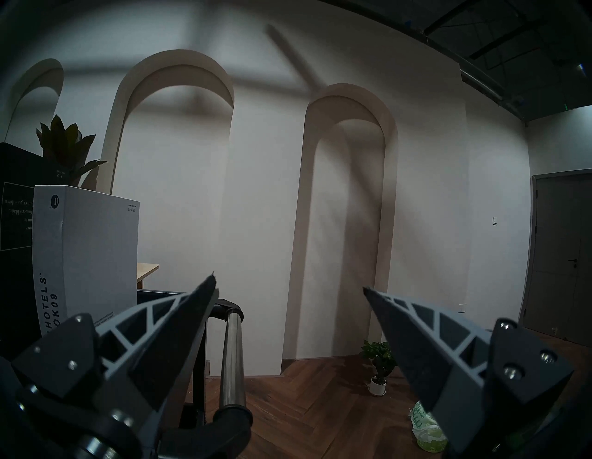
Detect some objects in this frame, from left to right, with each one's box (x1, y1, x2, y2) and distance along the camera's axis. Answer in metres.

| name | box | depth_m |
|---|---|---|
| wooden table | [137, 263, 159, 289] | 1.107 |
| metal cart handle | [158, 299, 253, 459] | 0.144 |
| green potted plant | [360, 340, 397, 396] | 1.477 |

